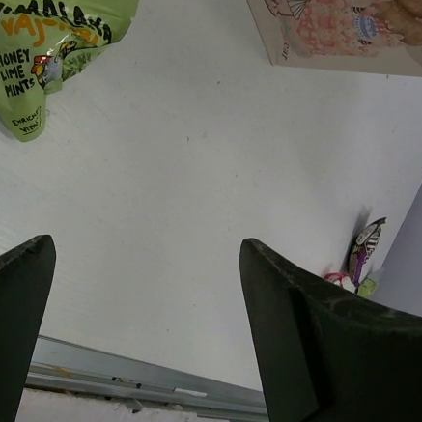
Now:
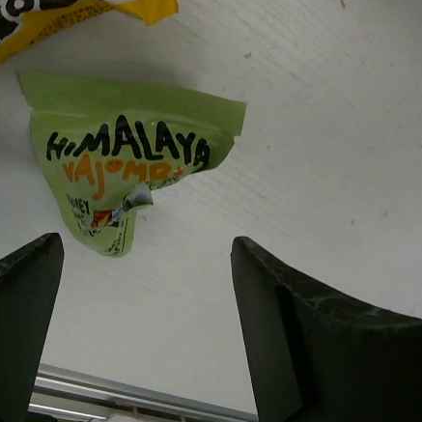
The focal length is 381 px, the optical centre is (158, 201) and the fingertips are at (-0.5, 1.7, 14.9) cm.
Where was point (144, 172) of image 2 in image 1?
[74, 30]
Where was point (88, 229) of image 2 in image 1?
[25, 79]
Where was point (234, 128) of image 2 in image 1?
[130, 12]
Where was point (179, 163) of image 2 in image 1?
[95, 32]
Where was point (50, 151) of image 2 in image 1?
out of view
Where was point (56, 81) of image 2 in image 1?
out of view
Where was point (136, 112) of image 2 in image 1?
out of view
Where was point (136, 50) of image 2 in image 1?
out of view
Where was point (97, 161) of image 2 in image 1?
[35, 18]
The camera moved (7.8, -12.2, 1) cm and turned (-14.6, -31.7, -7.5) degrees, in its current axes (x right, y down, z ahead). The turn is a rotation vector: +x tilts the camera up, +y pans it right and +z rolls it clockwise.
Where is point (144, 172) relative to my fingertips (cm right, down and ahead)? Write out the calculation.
In image 1: (74, 30)
Lens distortion: small
With the camera's turn undone = (74, 30) rotated by (14.6, 31.7, 7.5) degrees = (334, -118)
Disparity in y = -118 - 172 = -290 px
Pixels from centre = -118 - 201 = -319 px
Depth = (focal length * move down - pixels from centre * move ahead) / disparity = (381 * (-12.2) - (-319) * 1) / (-290) = (-4648.2 - (-319)) / (-290) = -4329.2 / (-290) = 14.9 cm
Right of the camera = (x - centre x) * depth / focal length = (144 - 158) * 14.9 / 381 = -0.5 cm
Down from the camera = (y - centre y) * depth / focal length = (172 - 201) * 14.9 / 381 = -1.1 cm
Offset = (right, down, depth) - fingertips = (-0.5, -1.1, 14.9) - (-0.5, 1.7, 14.9) = (0.0, -2.8, 0.0) cm
Between the fingers? no
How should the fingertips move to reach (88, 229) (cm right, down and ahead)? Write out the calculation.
In image 1: (25, 79)
Lens distortion: small
With the camera's turn undone = (25, 79) rotated by (14.6, 31.7, 7.5) degrees = (266, -41)
Disparity in y = -41 - 229 = -270 px
Pixels from centre = -41 - 201 = -242 px
Depth = (focal length * move down - pixels from centre * move ahead) / disparity = (381 * (-12.2) - (-242) * 1) / (-270) = (-4648.2 - (-242)) / (-270) = -4406.2 / (-270) = 16.3 cm
Right of the camera = (x - centre x) * depth / focal length = (88 - 158) * 16.3 / 381 = -3.0 cm
Down from the camera = (y - centre y) * depth / focal length = (229 - 201) * 16.3 / 381 = 1.2 cm
Offset = (right, down, depth) - fingertips = (-3.0, 1.2, 16.3) - (-0.5, 1.7, 14.9) = (-2.5, -0.5, 1.4) cm
Between the fingers? maybe
